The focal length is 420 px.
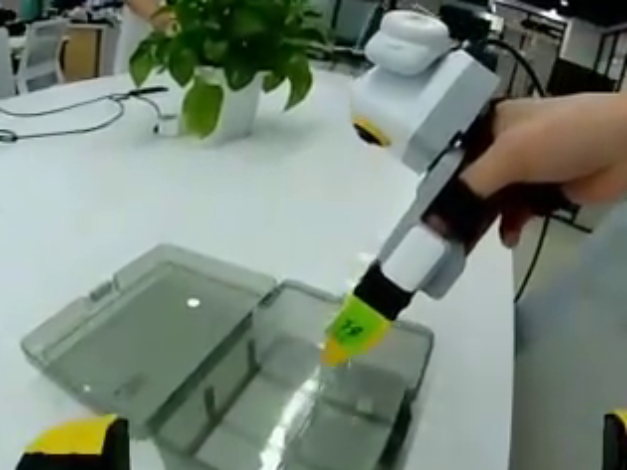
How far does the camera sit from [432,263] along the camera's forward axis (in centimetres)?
20.0

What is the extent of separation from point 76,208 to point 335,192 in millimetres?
349

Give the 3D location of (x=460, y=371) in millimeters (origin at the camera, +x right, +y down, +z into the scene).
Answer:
(117, 111, 310)

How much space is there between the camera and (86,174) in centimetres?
52.4

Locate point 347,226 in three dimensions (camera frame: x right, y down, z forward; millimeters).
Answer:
(41, -11, 507)

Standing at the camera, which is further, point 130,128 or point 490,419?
point 130,128

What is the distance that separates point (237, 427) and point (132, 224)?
0.907 ft

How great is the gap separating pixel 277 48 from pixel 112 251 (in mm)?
428

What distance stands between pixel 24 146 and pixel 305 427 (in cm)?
65.4

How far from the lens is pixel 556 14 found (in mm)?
4847

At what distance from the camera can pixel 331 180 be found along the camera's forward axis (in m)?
0.634

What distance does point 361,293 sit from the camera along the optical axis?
219mm

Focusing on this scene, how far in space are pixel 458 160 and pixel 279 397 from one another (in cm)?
18.9

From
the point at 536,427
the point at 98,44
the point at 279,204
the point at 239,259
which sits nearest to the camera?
the point at 536,427

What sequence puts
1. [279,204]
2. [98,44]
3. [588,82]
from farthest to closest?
[98,44]
[588,82]
[279,204]

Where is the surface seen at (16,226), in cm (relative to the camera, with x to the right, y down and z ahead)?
(-33.5, -1.0, 38.5)

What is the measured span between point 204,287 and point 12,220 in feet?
0.904

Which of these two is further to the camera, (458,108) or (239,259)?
(239,259)

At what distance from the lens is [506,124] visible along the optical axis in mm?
191

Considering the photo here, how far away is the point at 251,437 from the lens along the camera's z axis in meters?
0.236

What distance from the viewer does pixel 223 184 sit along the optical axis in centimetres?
55.5

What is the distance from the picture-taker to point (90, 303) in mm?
273

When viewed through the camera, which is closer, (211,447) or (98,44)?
(211,447)
